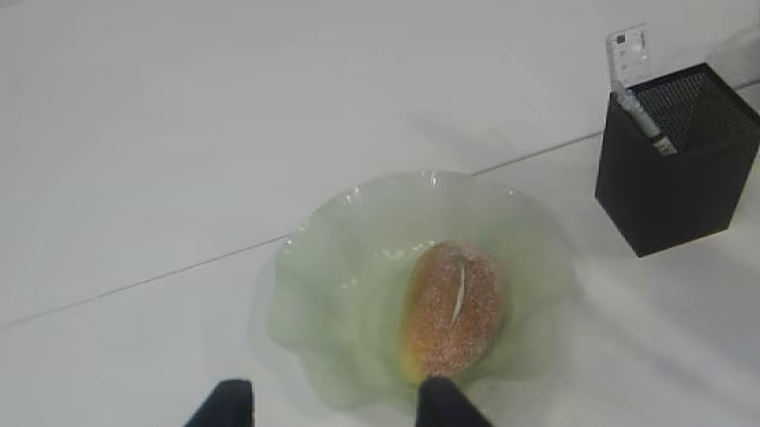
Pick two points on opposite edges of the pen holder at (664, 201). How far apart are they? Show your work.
Physical span ≈ 12.1 cm
Edges: (652, 81), (703, 234)
Span in pixels = √((703 − 652)² + (234 − 81)²) = 161 px
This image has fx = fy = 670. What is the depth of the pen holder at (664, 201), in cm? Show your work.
Depth = focal length × physical span / span in pixels = 670 × 12.1 / 161 = 50.4 cm
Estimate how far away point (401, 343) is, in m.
0.469
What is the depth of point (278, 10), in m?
0.845
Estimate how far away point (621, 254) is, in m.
0.524
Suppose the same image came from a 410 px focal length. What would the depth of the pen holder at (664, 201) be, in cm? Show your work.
Depth = focal length × physical span / span in pixels = 410 × 12.1 / 161 = 30.8 cm
